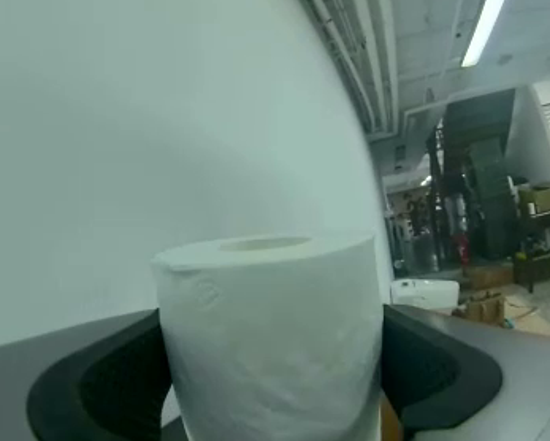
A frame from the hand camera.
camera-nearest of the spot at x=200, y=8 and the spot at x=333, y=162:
the spot at x=200, y=8
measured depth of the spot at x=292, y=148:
0.479m
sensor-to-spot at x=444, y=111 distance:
3.008m
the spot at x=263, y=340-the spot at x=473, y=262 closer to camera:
the spot at x=263, y=340
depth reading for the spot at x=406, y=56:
1.929m
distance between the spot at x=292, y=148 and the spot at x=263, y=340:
0.446m
